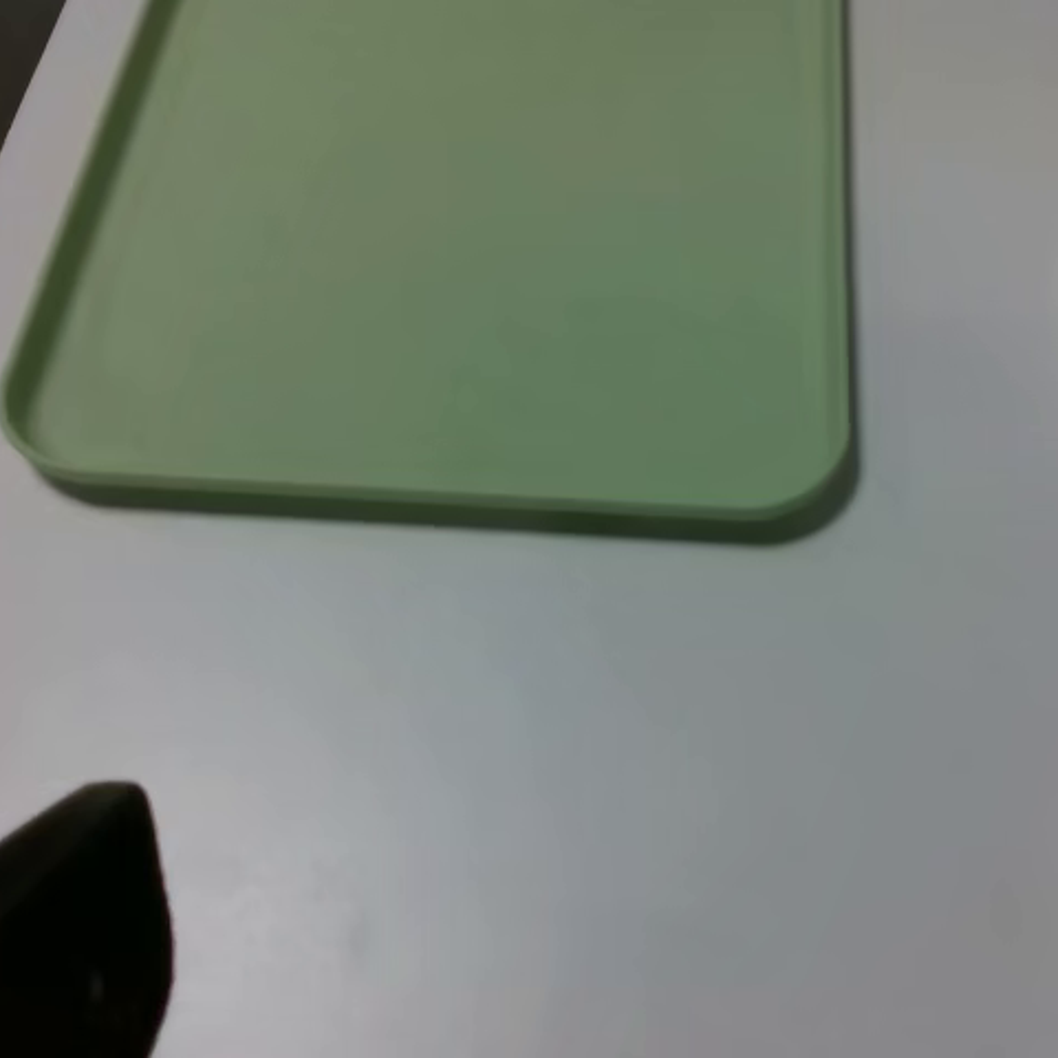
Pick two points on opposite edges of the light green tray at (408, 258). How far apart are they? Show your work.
True span ≈ 26.5 cm
Edge pixels: (49, 267), (845, 267)
Span in pixels = 845 - 49 = 796 px
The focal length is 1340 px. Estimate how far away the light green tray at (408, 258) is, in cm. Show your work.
Depth = focal length × true span / span in pixels = 1340 × 26.5 / 796 = 44.6 cm
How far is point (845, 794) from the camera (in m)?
0.360
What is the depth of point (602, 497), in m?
0.407
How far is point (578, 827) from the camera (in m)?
0.355
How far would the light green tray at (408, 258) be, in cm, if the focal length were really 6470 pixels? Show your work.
Depth = focal length × true span / span in pixels = 6470 × 26.5 / 796 = 215.4 cm
